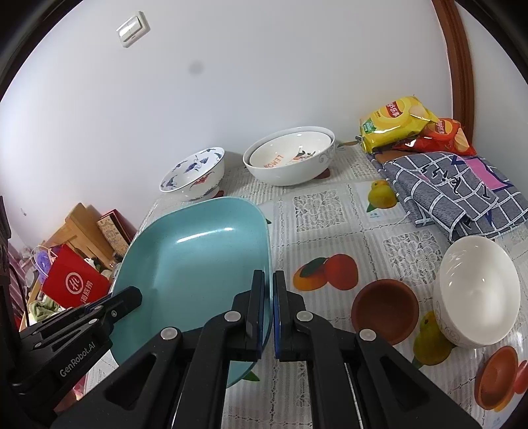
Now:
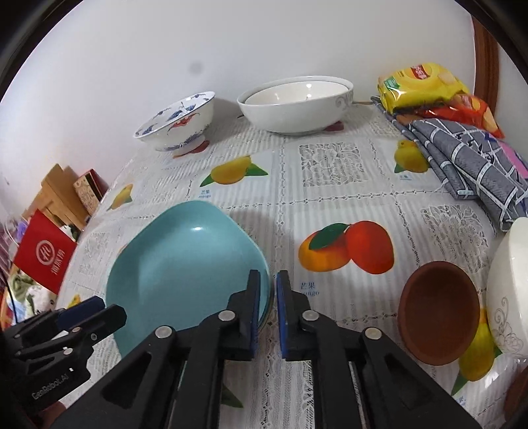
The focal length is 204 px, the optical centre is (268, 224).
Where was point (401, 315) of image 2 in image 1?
[353, 314]
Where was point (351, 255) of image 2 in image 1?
[327, 278]
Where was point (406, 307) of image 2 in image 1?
[357, 309]
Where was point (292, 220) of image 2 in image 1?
[288, 258]
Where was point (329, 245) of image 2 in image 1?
[313, 273]
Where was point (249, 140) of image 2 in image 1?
[256, 192]
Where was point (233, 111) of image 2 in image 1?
[239, 161]
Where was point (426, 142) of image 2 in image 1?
[394, 181]
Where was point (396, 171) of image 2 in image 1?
[368, 210]
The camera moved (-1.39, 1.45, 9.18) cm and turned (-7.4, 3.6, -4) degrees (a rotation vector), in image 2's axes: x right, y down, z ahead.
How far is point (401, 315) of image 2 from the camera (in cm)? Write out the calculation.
Same point in image 1: (353, 314)
Lens distortion: too large to triangulate
Estimated depth ≈ 9.5 cm
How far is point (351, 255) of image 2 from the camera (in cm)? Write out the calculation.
Same point in image 1: (327, 278)
Lens distortion: too large to triangulate
Estimated depth ≈ 15.7 cm
